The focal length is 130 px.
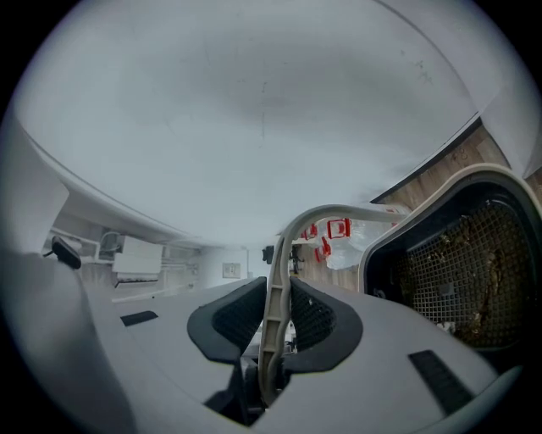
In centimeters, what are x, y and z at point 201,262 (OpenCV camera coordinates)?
(-186.1, 123.2, 295.3)

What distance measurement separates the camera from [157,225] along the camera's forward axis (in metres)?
1.364

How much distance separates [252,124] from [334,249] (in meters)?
0.766

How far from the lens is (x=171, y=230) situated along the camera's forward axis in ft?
5.222

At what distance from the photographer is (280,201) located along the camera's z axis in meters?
0.811

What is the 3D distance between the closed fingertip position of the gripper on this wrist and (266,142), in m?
0.412

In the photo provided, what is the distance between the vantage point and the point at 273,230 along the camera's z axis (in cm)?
156.2

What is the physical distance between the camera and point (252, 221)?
1204 mm

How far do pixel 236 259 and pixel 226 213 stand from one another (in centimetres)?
242.6

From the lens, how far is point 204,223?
4.056 ft

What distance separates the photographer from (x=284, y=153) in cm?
44.3

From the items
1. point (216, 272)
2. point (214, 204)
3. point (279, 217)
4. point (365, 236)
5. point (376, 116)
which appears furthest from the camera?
point (216, 272)

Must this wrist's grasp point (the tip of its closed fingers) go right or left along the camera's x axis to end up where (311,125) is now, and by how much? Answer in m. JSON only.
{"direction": "right", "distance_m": 0.119}

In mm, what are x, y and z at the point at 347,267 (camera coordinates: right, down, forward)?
(487, 347, 741)

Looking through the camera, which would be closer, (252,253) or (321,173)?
(321,173)

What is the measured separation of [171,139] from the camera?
0.336 m

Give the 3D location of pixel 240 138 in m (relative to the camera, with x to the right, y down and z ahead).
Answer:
(-0.110, -0.248, 0.373)

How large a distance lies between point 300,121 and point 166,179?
0.675m

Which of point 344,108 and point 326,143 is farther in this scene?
point 326,143

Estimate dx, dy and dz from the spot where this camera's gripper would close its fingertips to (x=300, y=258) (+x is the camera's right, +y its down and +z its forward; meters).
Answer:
(0.607, 0.929, 2.679)

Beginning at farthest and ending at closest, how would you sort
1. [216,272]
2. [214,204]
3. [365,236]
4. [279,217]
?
1. [216,272]
2. [279,217]
3. [214,204]
4. [365,236]

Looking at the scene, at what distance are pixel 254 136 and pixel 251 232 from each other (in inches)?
55.03

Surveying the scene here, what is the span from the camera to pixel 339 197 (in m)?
0.748

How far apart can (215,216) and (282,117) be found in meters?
0.967

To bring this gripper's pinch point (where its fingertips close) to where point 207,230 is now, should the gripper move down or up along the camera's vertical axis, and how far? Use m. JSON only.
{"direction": "down", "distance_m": 0.157}

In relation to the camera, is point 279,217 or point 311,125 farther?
point 279,217

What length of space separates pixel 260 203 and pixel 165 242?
7.423ft
